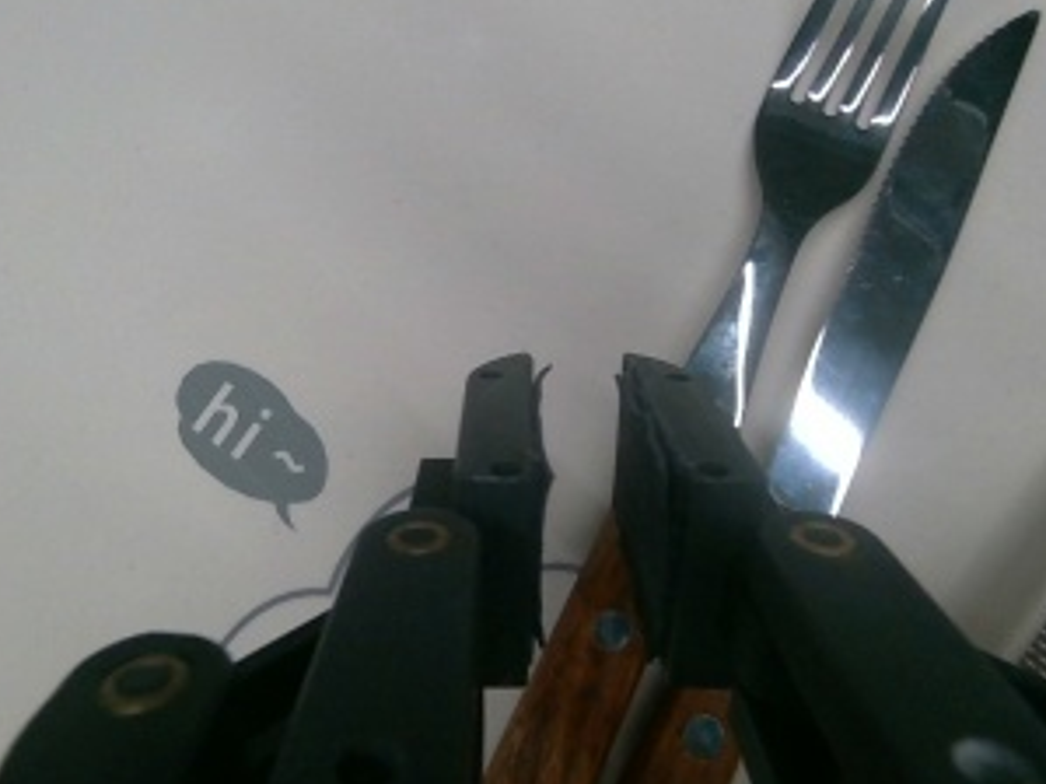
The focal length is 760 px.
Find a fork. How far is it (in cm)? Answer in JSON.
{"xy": [823, 124], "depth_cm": 13.8}
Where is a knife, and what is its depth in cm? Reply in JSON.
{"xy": [921, 204], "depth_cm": 13.1}
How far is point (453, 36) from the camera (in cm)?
14.7
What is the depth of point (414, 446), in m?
0.131
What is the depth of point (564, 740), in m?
0.111
